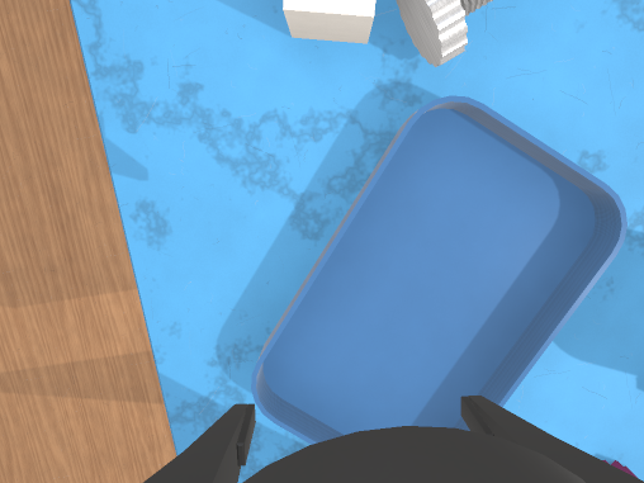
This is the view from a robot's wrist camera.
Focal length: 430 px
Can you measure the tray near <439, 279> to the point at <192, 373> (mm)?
164 mm.
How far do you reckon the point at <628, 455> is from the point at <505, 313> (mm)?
126 mm.
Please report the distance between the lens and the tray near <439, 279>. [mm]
257 mm.
